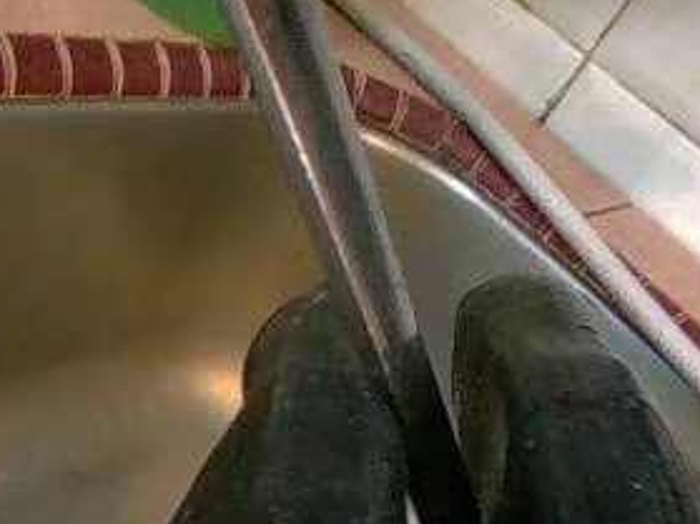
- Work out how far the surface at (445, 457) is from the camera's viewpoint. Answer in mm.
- 78 mm, roughly.
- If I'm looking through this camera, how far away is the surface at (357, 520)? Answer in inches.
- Roughly 2.4 in.
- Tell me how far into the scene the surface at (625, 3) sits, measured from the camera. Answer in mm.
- About 416 mm.
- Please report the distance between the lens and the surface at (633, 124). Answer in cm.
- About 41.9 cm.
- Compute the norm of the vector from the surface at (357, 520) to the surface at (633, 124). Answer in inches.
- The distance is about 15.1 in.
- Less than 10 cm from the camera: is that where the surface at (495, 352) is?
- Yes
